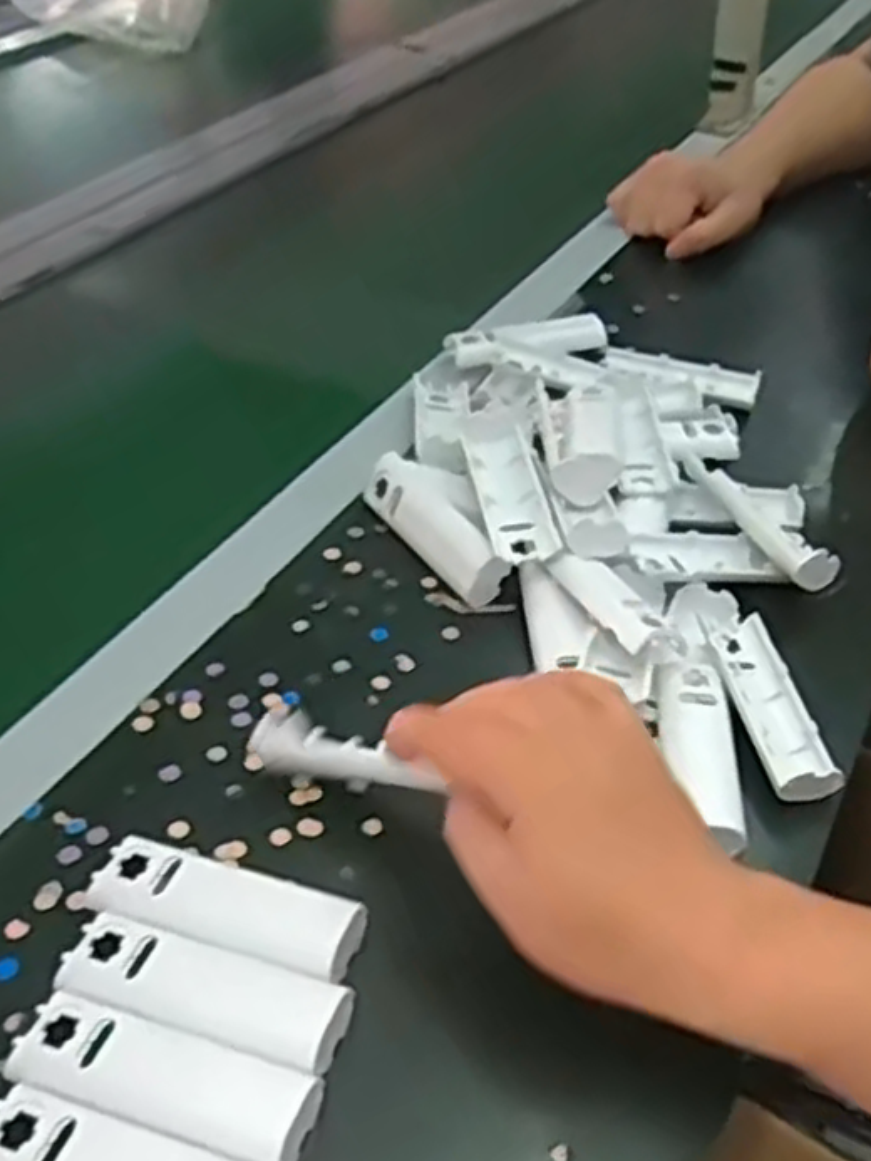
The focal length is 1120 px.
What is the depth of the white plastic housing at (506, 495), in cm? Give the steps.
Edges: (493, 403), (538, 562)
Real size ≈ 8.8 cm
Size in pixels = √((538 - 493)² + (562 - 403)²) = 165 px
Distance = focal length · real size / size in pixels = 1120 · 8.8 / 165 = 59.7 cm
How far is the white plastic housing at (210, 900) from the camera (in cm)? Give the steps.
Edges: (101, 868), (359, 947)
Real size ≈ 10.2 cm
Size in pixels = √((359 - 101)² + (947 - 868)²) = 270 px
Distance = focal length · real size / size in pixels = 1120 · 10.2 / 270 = 42.3 cm
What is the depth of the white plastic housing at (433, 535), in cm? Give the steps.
Edges: (381, 456), (503, 580)
Real size ≈ 9.2 cm
Size in pixels = √((503 - 381)² + (580 - 456)²) = 174 px
Distance = focal length · real size / size in pixels = 1120 · 9.2 / 174 = 59.2 cm
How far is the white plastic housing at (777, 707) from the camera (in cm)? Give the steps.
Edges: (728, 630), (818, 800)
Real size ≈ 9.0 cm
Size in pixels = √((818 - 728)² + (800 - 630)²) = 192 px
Distance = focal length · real size / size in pixels = 1120 · 9.0 / 192 = 52.5 cm
